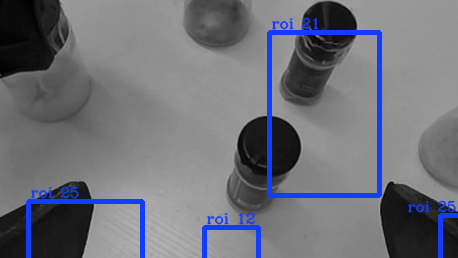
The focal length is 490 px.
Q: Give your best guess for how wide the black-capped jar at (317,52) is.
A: 36 mm
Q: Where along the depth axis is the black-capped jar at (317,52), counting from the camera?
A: 360 mm
